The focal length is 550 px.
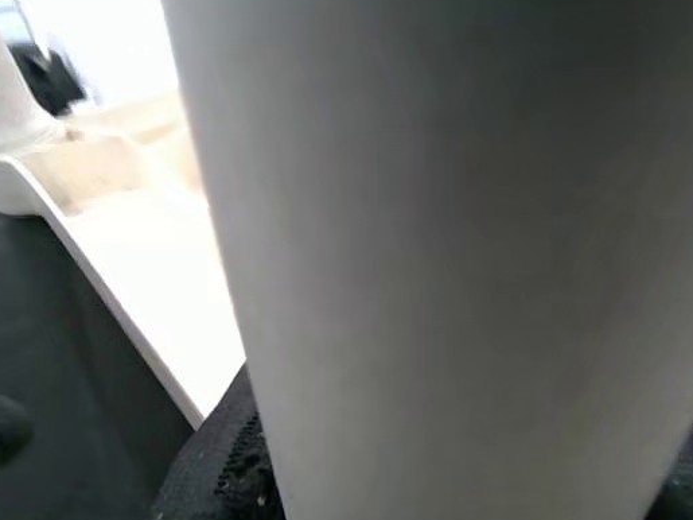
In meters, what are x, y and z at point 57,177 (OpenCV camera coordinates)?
(-0.180, -0.051, 0.352)

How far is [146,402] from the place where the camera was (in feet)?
0.73

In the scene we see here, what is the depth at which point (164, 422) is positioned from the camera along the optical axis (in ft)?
0.70

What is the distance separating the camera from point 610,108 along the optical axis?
0.125 ft

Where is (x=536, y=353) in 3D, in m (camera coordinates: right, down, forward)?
(0.017, 0.008, 0.047)

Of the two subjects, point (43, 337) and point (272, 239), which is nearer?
point (272, 239)

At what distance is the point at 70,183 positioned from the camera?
35.6 cm

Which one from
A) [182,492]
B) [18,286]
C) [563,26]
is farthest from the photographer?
[18,286]

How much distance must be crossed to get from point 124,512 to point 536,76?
0.19 meters

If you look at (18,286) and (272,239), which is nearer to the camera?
(272,239)

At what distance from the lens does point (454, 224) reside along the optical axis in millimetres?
43

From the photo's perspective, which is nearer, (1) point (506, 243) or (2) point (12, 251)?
(1) point (506, 243)

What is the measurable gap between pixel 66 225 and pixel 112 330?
0.09 meters

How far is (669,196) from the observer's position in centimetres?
4.1

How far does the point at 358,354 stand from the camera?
0.170 ft

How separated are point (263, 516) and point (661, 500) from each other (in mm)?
45

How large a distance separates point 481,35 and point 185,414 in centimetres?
20.6

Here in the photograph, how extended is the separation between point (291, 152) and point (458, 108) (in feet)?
0.05

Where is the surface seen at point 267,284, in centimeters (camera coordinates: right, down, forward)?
(-0.8, 0.2, 5.4)

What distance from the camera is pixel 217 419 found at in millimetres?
69

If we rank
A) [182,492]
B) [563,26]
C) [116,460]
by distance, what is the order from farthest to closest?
[116,460]
[182,492]
[563,26]

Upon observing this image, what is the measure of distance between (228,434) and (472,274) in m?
0.04

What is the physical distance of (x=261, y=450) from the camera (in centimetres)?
6.4
